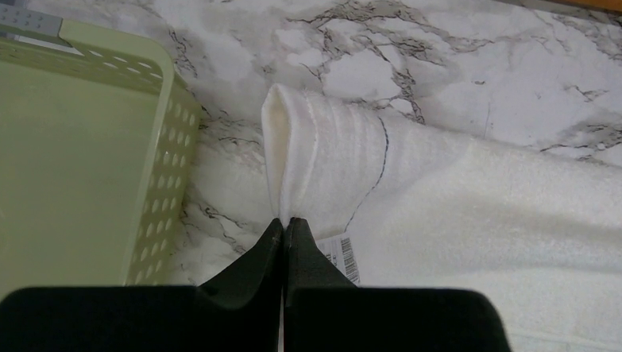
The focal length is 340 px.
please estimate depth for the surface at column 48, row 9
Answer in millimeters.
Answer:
approx. 263mm
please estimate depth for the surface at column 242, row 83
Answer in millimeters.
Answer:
approx. 264mm
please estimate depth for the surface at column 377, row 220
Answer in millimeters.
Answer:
approx. 254mm
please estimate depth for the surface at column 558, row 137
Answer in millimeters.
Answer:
approx. 267mm
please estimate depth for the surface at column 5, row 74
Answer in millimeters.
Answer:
approx. 258mm
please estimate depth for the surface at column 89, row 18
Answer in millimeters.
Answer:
approx. 263mm
